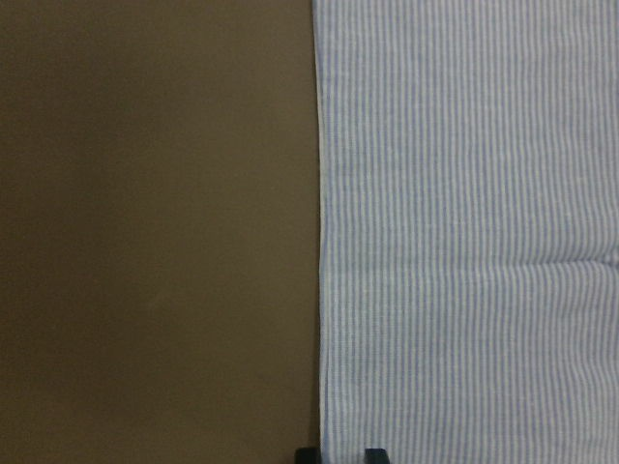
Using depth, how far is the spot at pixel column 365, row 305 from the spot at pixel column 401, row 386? That's roughly 31 millimeters.
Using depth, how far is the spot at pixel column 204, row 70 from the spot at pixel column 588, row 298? That's roughly 160 millimeters.
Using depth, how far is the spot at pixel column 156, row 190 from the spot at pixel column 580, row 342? That's roughly 162 millimeters.
